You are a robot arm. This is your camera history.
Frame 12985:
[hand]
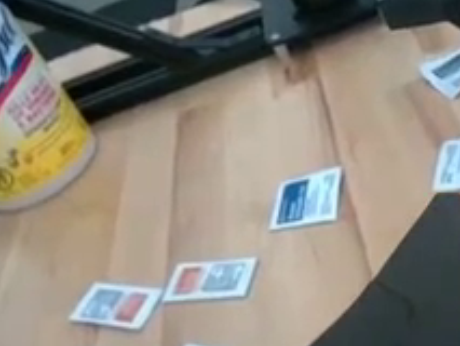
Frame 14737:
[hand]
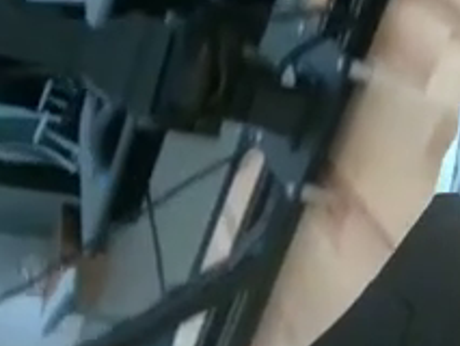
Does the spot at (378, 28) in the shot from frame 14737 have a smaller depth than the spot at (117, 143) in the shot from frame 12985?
Yes.
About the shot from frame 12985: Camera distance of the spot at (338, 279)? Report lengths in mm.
439
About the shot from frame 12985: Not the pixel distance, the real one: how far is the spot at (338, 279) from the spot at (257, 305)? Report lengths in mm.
52
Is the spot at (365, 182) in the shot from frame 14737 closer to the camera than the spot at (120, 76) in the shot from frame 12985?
Yes.
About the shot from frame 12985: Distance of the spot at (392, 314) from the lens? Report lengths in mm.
66
